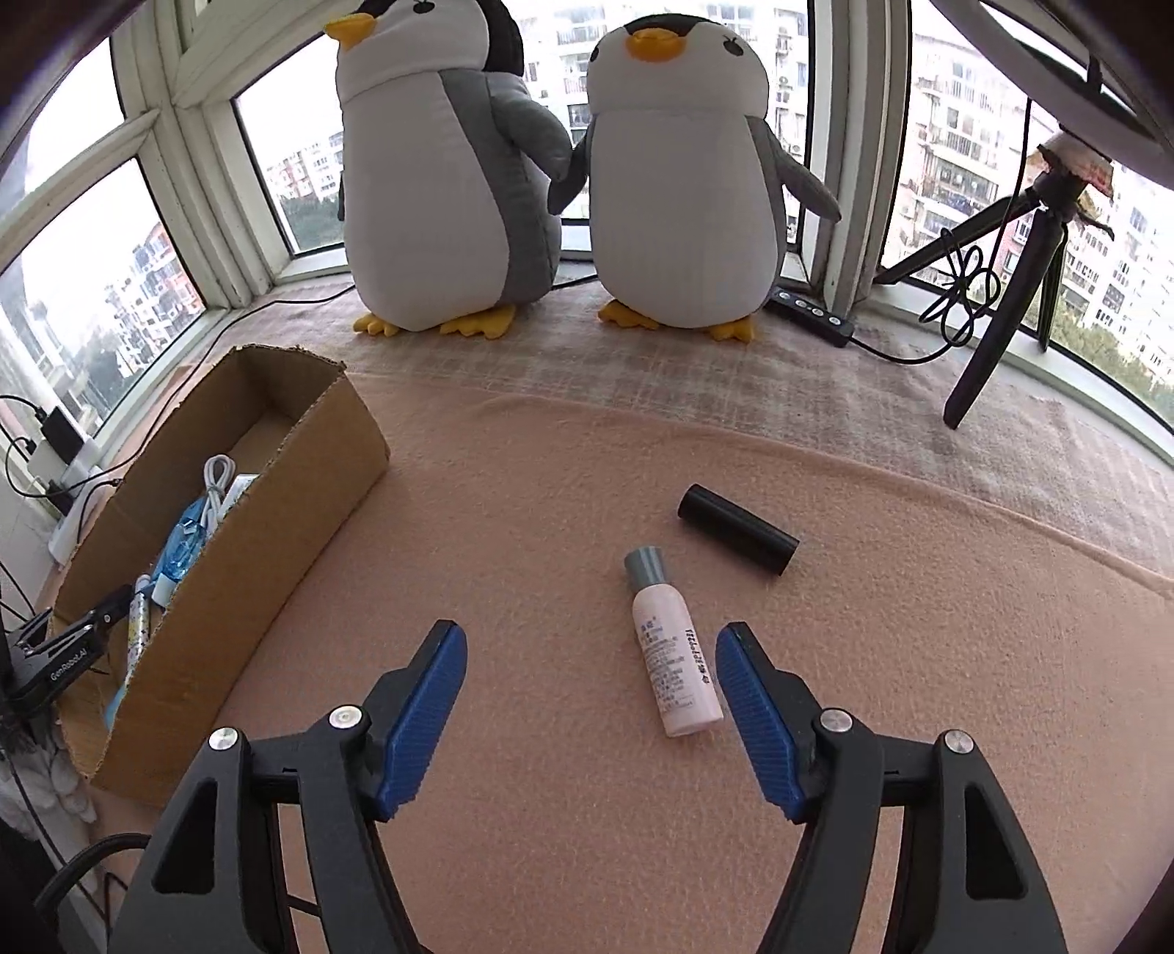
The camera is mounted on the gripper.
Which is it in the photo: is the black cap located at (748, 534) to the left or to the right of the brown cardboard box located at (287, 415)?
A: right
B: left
A
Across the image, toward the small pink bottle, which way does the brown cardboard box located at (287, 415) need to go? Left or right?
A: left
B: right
B
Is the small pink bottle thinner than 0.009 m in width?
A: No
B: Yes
A
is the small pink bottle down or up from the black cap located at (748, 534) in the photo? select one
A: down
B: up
A
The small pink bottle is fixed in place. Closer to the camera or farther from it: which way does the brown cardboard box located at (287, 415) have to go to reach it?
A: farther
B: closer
B
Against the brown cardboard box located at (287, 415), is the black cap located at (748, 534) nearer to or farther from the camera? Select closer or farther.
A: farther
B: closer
B
